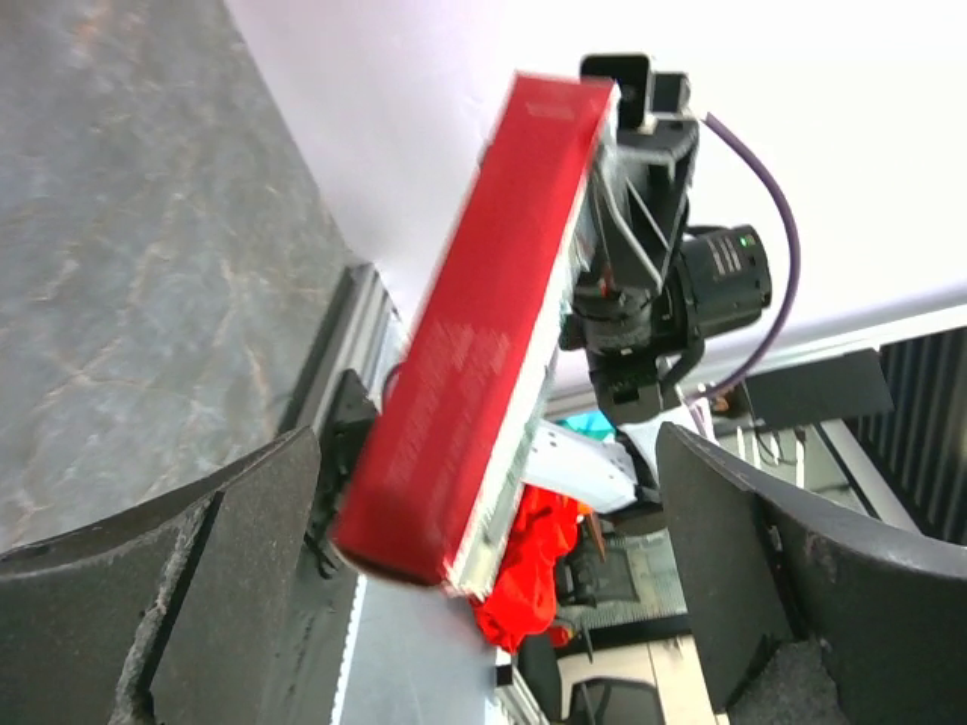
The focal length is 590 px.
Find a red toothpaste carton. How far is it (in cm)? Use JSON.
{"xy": [425, 520], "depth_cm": 16.4}
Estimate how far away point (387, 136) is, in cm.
64.7
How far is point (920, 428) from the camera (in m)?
3.748
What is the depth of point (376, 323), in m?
0.720
